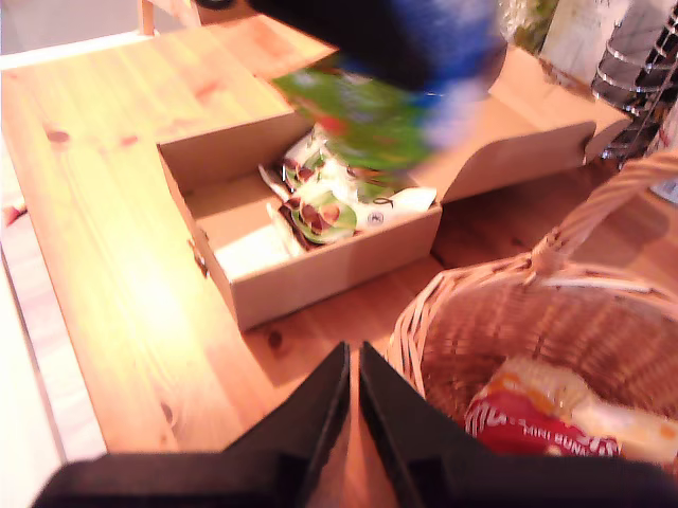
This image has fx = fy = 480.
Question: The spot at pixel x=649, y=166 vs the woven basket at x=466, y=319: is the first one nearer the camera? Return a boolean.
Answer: True

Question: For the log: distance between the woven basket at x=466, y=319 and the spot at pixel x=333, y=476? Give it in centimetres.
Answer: About 25.5 centimetres.

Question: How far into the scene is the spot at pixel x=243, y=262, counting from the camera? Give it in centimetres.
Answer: About 45.6 centimetres.

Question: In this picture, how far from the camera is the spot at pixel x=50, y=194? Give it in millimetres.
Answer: About 511 millimetres.

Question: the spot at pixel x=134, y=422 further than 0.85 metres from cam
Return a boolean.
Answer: False

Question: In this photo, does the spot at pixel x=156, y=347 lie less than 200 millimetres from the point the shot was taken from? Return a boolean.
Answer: False

